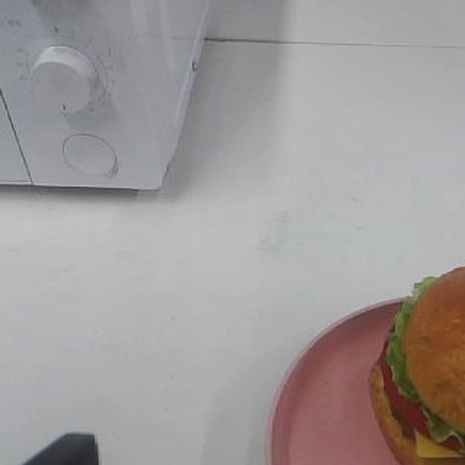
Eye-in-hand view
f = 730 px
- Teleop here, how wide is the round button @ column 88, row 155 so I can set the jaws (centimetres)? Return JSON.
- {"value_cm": 3.4}
